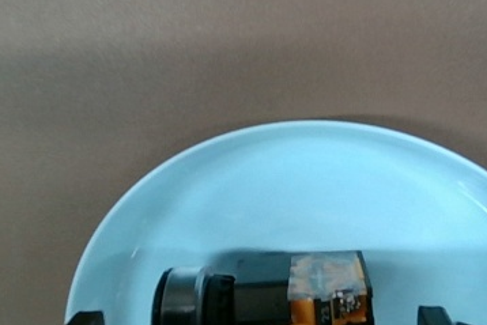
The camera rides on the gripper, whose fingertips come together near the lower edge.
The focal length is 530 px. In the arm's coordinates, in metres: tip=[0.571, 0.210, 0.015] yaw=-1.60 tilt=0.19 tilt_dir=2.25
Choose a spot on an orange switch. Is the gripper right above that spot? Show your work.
Orange switch: at (265, 318)
Spot straight below the gripper: (265, 319)
Error right in the image ≈ 0.003 m
Error up in the image ≈ 0.007 m
Image right, in the arm's axes = (cos(yaw), sin(yaw)) = (cos(-1.60), sin(-1.60)) = (-0.029, -1.000)
Image up, in the arm's axes = (-sin(yaw), cos(yaw)) = (1.000, -0.029)
Move = error right × image right + error up × image up = 0.003 × (-0.029, -1.000) + 0.007 × (1.000, -0.029) = (0.007, -0.003) m
New position = tip + move = (0.571, 0.210) + (0.007, -0.003) = (0.578, 0.207) m
Distance to move = √(0.007² + (-0.003)²) = 0.008 m
Lined up (within 0.02 m)? 0.008 < 0.02, so yes
